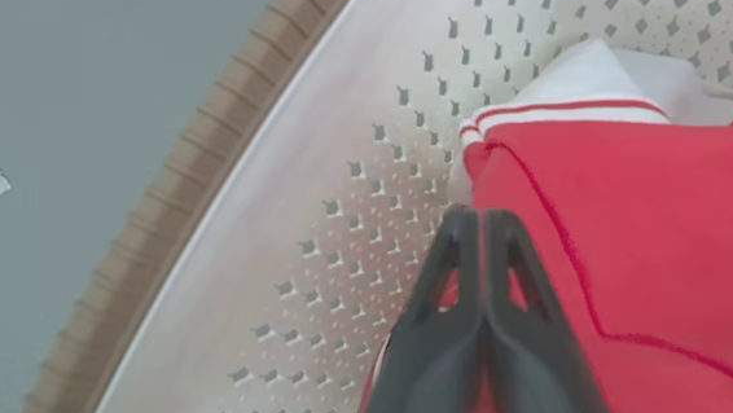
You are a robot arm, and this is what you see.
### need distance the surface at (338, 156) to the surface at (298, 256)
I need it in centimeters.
2.8cm.

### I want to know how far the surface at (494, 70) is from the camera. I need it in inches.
8.0in.

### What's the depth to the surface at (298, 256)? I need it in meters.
0.172m.

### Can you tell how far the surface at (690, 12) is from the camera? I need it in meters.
0.196m.

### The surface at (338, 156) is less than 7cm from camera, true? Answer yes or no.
No.

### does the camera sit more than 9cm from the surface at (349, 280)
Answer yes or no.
Yes.

